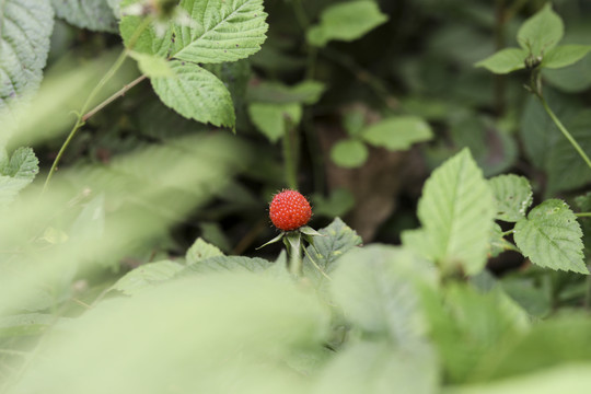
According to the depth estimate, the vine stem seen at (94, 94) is 253 millimeters from the camera.
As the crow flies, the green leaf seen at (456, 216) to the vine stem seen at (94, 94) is 133 millimeters.
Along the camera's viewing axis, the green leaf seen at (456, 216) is 197 millimeters out.
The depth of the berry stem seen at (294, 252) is 248 millimeters.
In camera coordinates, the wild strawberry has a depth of 254 millimeters.
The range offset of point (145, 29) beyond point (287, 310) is 66 millimeters.
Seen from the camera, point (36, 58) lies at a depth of 281 millimeters.
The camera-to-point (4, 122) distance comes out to 267 millimeters.
